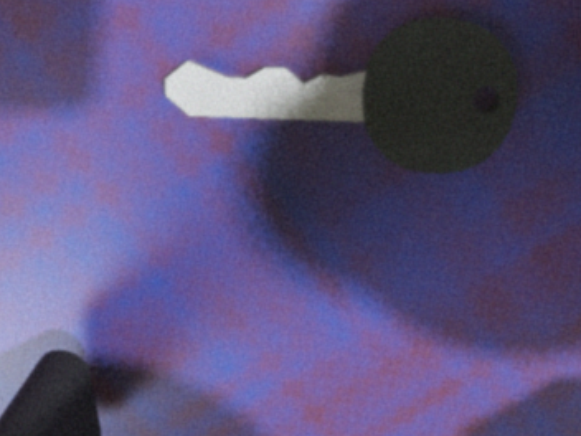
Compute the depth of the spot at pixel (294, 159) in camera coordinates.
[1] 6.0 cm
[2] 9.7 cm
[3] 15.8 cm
2

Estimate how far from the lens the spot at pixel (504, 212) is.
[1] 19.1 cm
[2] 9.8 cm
2

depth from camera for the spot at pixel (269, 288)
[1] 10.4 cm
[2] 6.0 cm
1

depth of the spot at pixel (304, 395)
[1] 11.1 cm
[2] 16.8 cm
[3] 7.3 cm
1

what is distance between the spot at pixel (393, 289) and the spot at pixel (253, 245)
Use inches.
0.9 in.

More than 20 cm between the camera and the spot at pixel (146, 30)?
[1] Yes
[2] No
2

